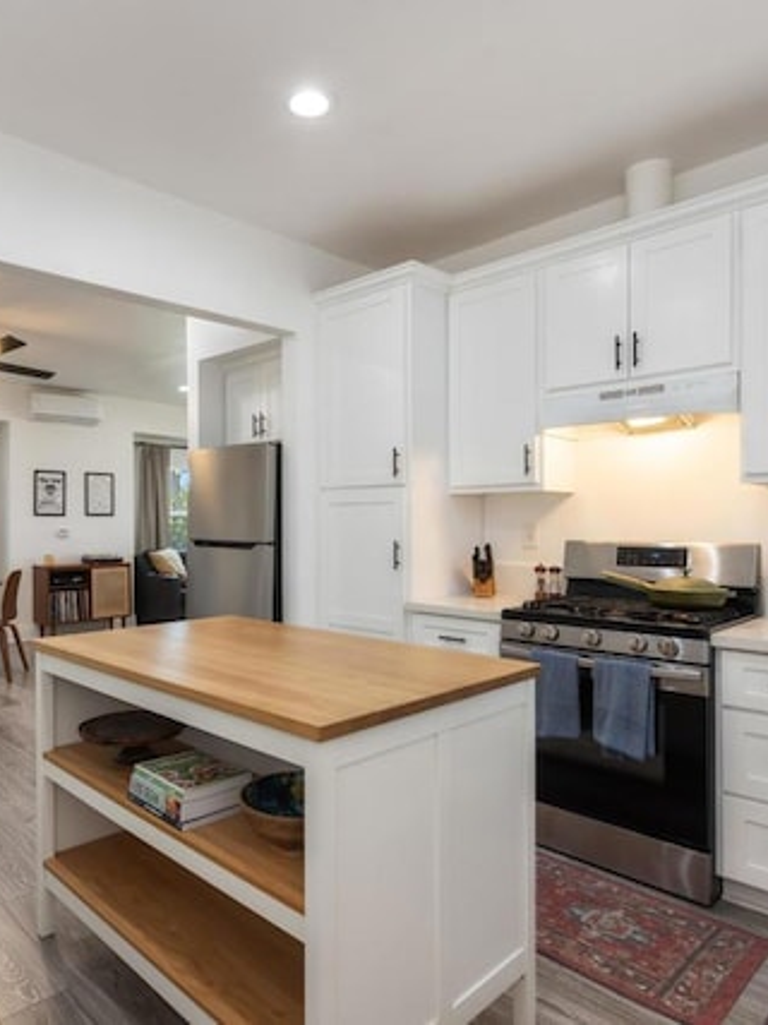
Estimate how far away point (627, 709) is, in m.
2.346
